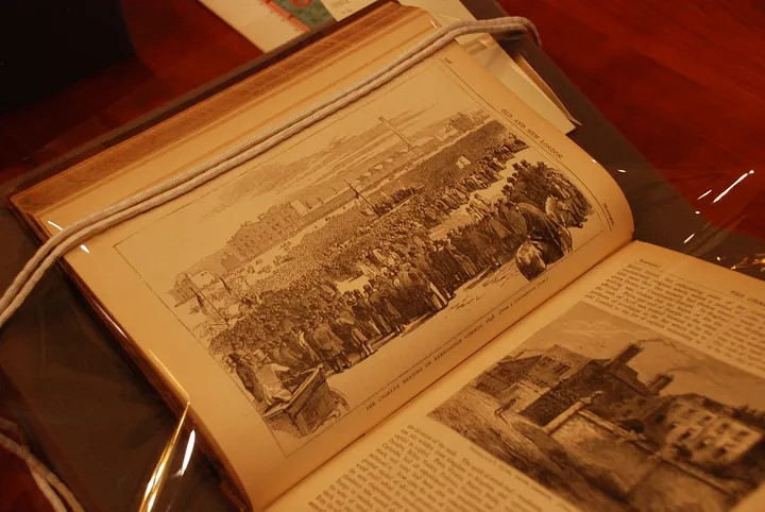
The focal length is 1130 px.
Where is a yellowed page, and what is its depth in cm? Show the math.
Location: (340, 245)
Edge pixels: (128, 335), (587, 156)
Size in the image = √((587 − 128)² + (335 − 156)²) = 493 px
Physical size ≈ 25.0 cm
Depth = focal length × physical size ÷ size in the image = 1130 × 25.0 ÷ 493 = 57.3 cm
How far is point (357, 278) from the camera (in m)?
0.56
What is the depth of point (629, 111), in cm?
72.7
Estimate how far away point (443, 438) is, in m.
0.53
